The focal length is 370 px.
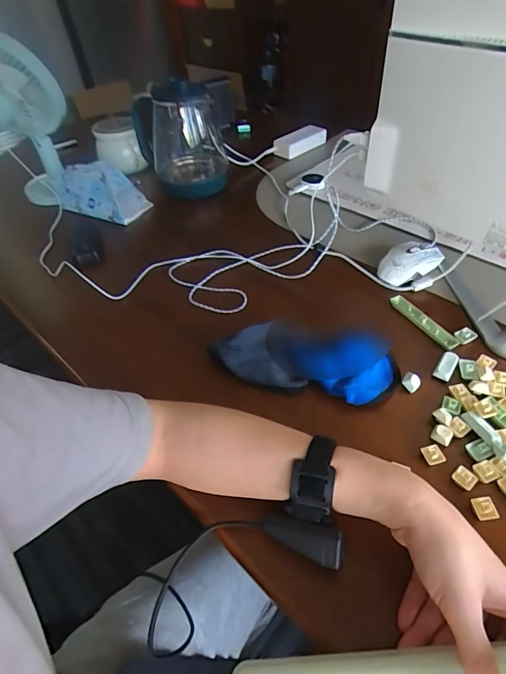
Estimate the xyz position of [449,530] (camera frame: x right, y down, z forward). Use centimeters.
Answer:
(14.0, 13.8, 26.6)

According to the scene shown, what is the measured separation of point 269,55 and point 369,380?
2.33 metres

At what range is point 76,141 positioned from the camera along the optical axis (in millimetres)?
1030

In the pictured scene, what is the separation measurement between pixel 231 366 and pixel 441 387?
0.26 metres

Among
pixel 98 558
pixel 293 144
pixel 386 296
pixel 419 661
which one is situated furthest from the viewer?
pixel 98 558

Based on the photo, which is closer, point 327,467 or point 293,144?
point 327,467

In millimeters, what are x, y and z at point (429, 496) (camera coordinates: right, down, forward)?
(133, 120, 283)

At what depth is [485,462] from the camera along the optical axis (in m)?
0.38

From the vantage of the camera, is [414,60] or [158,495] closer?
[414,60]

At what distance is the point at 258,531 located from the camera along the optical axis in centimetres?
35.0

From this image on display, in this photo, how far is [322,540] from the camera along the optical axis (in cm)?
30.9

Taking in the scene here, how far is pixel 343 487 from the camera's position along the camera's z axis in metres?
0.31

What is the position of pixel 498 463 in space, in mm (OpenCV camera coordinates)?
(246, 127, 375)

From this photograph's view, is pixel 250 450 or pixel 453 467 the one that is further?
pixel 453 467

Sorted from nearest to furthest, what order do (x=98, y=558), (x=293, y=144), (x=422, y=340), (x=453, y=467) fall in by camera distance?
1. (x=453, y=467)
2. (x=422, y=340)
3. (x=293, y=144)
4. (x=98, y=558)

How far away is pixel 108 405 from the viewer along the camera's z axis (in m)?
0.32

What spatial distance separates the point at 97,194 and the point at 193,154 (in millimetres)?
251

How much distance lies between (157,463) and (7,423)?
132mm

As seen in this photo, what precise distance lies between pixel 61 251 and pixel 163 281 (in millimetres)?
225

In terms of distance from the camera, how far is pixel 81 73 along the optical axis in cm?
197.8

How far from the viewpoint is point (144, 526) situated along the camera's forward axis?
1115 millimetres

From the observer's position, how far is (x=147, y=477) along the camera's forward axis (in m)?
0.36

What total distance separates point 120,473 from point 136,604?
30.7 cm
